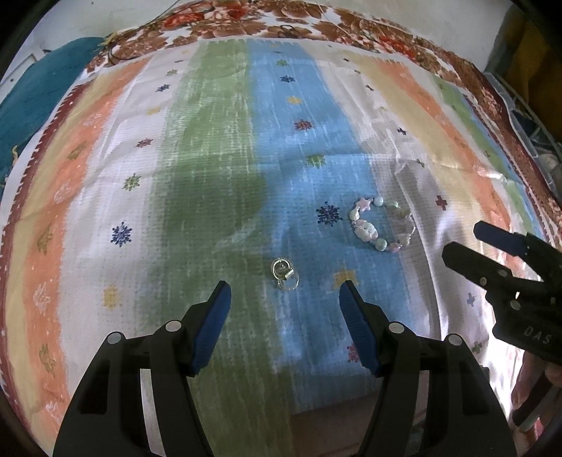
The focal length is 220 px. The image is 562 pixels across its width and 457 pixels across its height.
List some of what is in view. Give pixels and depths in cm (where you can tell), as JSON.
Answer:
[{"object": "beaded bracelet", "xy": [383, 225]}, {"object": "striped woven cloth", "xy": [211, 148], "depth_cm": 19.9}, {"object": "clear stone", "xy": [283, 274]}]

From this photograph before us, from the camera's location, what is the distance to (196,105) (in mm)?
222

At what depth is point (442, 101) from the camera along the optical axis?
35.3cm

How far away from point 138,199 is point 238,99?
173 millimetres

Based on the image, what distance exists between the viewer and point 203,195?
0.18 meters

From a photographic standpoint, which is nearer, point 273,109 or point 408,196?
point 408,196

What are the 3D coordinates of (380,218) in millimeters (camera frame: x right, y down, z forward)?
(89, -12, 185)

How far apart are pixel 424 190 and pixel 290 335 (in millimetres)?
205

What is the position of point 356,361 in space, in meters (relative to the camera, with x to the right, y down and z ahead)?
(0.055, 0.098, 0.137)

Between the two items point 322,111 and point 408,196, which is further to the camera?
point 322,111

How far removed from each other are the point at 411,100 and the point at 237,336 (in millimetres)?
452

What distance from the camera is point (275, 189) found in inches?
7.39

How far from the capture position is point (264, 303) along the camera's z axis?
0.489 feet

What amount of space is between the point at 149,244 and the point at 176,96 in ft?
0.71

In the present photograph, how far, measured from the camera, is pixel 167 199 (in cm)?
17.2

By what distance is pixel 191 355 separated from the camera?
6.3 cm

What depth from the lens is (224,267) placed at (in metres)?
0.16

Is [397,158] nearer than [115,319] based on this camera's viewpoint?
No
